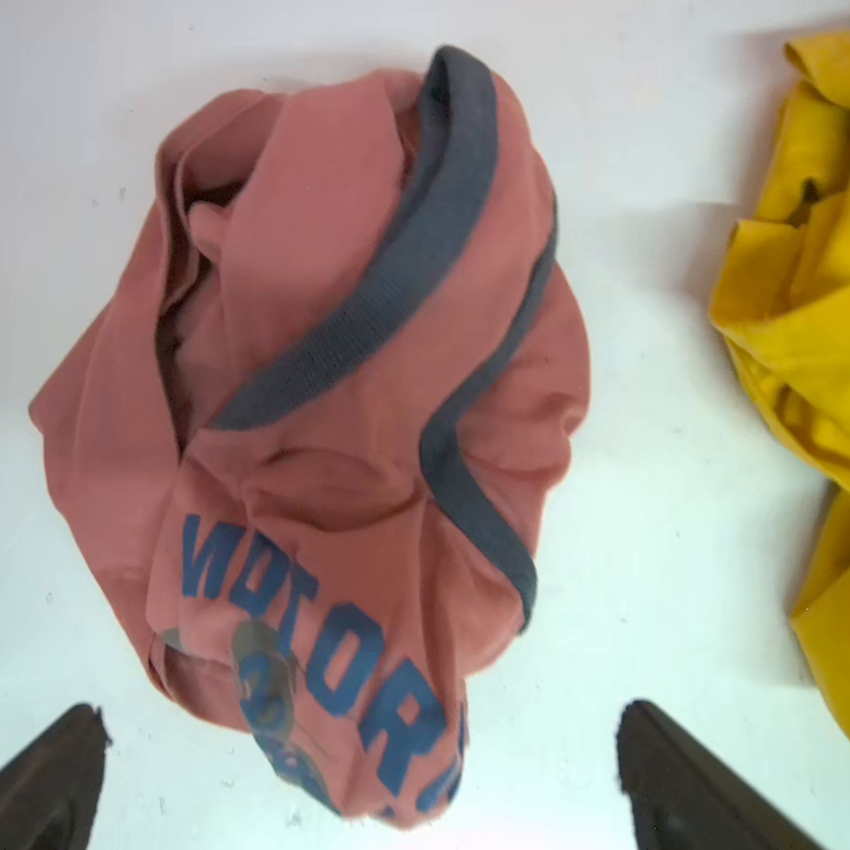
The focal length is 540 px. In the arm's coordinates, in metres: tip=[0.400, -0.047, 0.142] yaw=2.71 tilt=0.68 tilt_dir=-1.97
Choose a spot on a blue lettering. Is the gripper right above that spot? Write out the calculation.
Blue lettering: pixel (346, 622)
Spot straight below the gripper: (356, 679)
Gap right in the image ≈ -0.002 m
Gap up in the image ≈ 0.014 m
Image right, in the arm's axes = (cos(yaw), sin(yaw)) = (cos(2.71), sin(2.71)) = (-0.908, 0.418)
Image up, in the arm's axes = (-sin(yaw), cos(yaw)) = (-0.418, -0.908)
Move = gap right × image right + gap up × image up = -0.002 × (-0.908, 0.418) + 0.014 × (-0.418, -0.908) = (-0.004, -0.014) m
Goal = tip + move = (0.400, -0.047) + (-0.004, -0.014) = (0.396, -0.061) m
Length of the move = √((-0.004)² + (-0.014)²) = 0.015 m
Lined up (within 0.02 m)? 0.015 < 0.02, so yes
